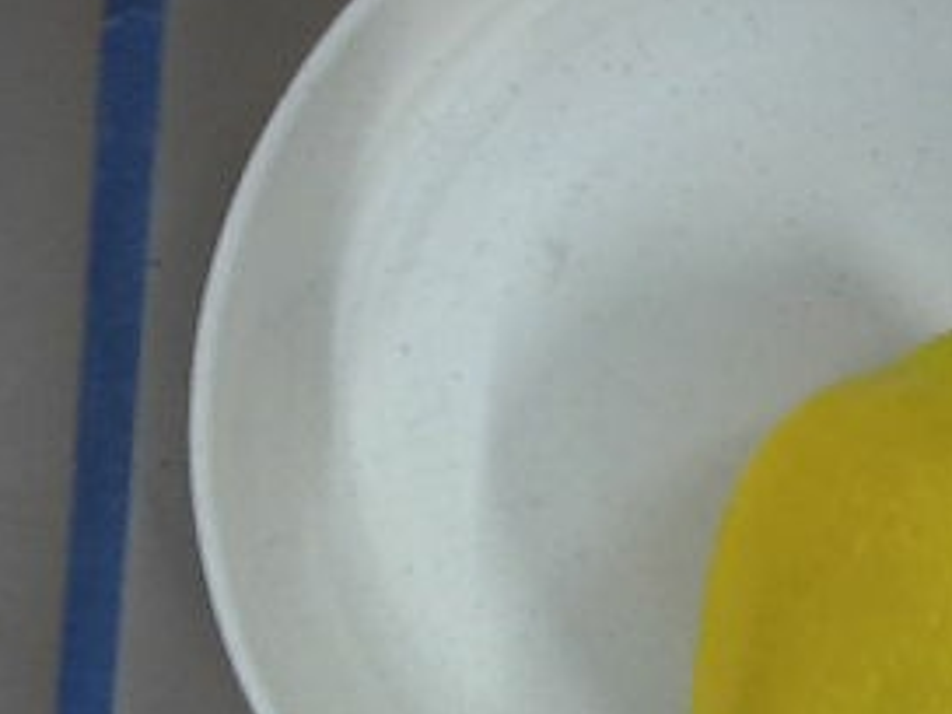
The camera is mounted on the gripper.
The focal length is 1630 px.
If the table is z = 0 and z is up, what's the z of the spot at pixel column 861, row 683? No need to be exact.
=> 2 inches
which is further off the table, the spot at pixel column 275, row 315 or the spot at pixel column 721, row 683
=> the spot at pixel column 721, row 683
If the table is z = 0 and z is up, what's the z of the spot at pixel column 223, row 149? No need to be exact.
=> 0 inches
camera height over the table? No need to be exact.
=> 10 inches
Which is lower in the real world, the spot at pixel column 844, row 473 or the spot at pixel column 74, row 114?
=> the spot at pixel column 74, row 114
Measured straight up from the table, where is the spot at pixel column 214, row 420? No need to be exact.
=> 1 inch
